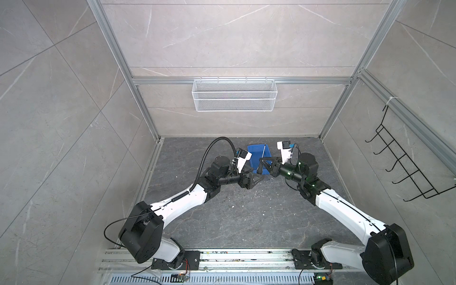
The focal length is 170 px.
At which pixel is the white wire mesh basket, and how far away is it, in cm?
(259, 96), 90.5 cm
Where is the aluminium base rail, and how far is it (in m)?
(201, 266), 0.738 m
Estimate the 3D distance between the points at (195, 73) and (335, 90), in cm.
80.1
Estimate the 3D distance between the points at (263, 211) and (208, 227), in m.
0.288
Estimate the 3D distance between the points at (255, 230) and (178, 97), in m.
0.848
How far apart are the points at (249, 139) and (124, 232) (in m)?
0.923
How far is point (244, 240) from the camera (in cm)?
80.5
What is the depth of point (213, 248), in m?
0.785
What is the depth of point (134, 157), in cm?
98.4
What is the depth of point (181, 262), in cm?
68.4
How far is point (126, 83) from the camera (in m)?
0.920
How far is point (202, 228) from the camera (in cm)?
83.8
